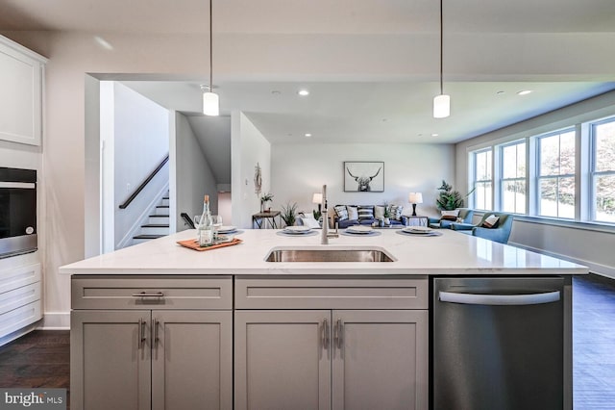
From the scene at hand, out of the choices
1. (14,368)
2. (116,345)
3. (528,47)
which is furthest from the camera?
(528,47)

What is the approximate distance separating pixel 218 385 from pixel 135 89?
12.7 feet

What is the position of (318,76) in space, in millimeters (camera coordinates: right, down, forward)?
(97, -1130, 2516)

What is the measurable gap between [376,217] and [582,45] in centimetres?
546

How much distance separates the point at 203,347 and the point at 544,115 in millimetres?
6413

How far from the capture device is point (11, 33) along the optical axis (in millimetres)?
2441

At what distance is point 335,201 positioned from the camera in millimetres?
8055

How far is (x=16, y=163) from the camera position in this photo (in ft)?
7.36

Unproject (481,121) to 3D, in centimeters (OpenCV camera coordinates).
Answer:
(338, -161, 554)

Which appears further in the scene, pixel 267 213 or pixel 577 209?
pixel 267 213

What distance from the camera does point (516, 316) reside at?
131 cm

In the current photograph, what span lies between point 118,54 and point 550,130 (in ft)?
20.7

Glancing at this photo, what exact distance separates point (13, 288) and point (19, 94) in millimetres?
1498

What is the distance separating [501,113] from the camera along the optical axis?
4.98 meters

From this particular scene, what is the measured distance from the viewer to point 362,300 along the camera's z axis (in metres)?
1.32

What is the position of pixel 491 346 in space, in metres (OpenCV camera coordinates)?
(0.84, 0.65, 1.31)

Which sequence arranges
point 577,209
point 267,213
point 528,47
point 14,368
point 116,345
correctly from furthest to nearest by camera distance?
1. point 267,213
2. point 577,209
3. point 528,47
4. point 14,368
5. point 116,345

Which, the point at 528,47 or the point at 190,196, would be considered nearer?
the point at 528,47

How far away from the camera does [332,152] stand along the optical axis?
8.01m

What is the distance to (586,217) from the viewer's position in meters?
4.30

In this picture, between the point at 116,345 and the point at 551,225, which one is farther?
the point at 551,225

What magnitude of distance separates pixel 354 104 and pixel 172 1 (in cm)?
291

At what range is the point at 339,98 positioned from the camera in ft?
13.6
